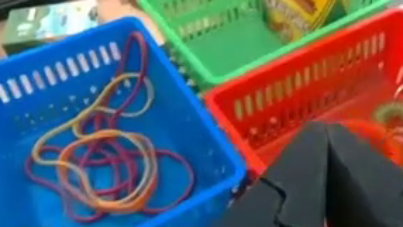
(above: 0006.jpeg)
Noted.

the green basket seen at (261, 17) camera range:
37.6 cm
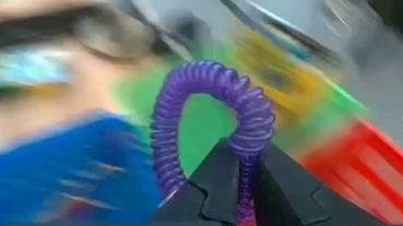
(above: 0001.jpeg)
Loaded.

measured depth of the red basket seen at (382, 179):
25.2 cm
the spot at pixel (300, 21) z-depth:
222.3 cm
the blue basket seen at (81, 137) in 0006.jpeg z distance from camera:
30.7 cm
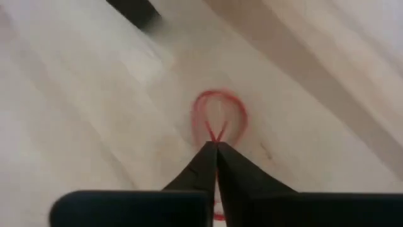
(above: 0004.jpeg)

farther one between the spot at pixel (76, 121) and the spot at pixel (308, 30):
The spot at pixel (76, 121)
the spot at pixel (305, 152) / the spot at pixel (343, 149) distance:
2.1 cm
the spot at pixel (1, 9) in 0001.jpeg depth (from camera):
62.6 cm
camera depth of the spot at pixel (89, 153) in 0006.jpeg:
29.8 cm
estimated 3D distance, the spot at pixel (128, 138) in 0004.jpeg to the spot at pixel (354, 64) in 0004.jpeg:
14.2 cm
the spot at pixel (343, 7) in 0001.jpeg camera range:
238.2 cm
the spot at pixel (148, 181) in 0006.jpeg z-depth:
27.9 cm
